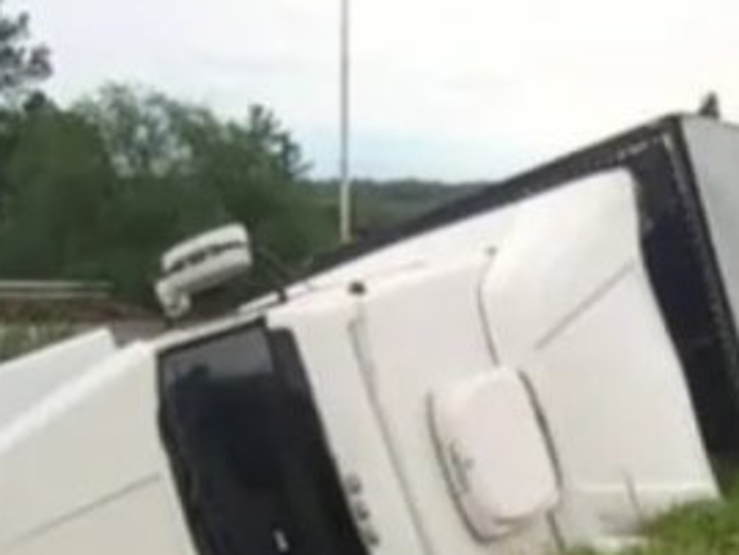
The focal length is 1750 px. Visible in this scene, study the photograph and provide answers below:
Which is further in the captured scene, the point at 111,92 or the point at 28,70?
the point at 28,70

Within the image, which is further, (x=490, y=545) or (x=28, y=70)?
(x=28, y=70)

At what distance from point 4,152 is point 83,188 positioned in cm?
1922

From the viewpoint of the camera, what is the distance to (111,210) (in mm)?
46254

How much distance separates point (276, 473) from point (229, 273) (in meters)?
1.18

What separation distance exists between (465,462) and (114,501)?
121cm

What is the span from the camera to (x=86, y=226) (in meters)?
46.8

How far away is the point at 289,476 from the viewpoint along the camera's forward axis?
5.54 m

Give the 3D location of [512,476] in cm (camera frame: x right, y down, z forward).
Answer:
(48, 67, 588)

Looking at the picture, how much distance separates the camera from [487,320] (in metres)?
6.43

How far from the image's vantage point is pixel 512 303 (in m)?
6.57

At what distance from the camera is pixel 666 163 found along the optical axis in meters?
8.49

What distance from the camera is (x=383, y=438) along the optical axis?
5667mm

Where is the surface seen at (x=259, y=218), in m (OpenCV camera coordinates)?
(-2.91, -1.56, 46.42)

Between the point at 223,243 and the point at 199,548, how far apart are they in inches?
58.6

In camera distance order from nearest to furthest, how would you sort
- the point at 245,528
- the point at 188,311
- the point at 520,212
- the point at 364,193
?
the point at 245,528, the point at 188,311, the point at 520,212, the point at 364,193

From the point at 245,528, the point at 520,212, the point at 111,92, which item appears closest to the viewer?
the point at 245,528

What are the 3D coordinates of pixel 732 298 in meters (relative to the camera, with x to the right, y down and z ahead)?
(1.79, 0.10, 8.55)

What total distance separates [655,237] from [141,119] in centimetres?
4143

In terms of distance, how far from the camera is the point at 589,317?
6998 millimetres

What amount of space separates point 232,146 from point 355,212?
1714 cm

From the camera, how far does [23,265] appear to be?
47.1 metres

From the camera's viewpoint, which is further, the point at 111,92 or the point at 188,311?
the point at 111,92
